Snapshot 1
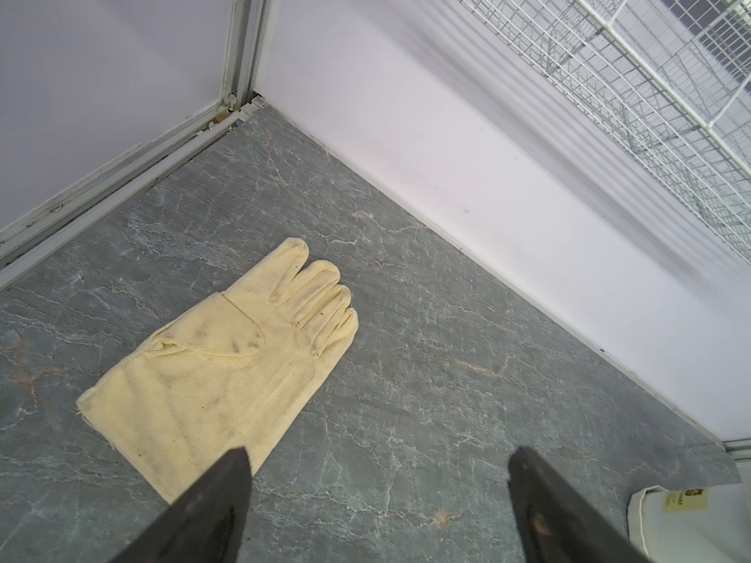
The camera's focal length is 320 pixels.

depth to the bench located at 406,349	15.8 inches
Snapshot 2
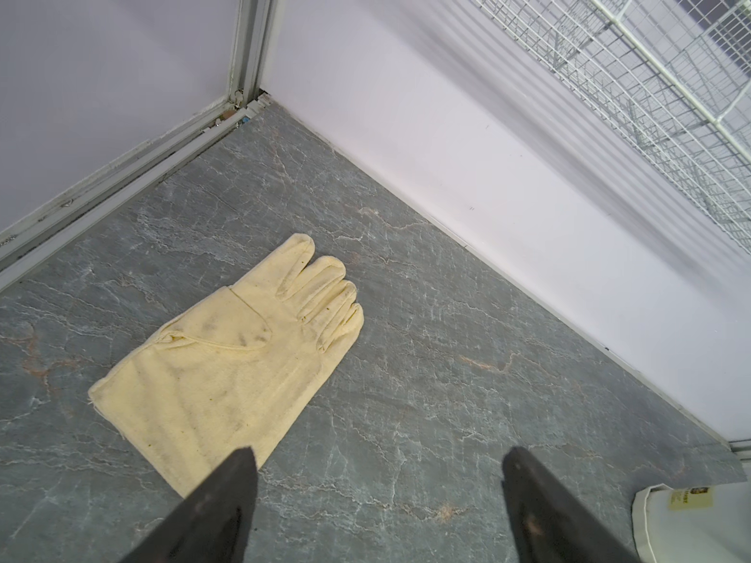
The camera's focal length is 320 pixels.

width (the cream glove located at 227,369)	5.3 inches
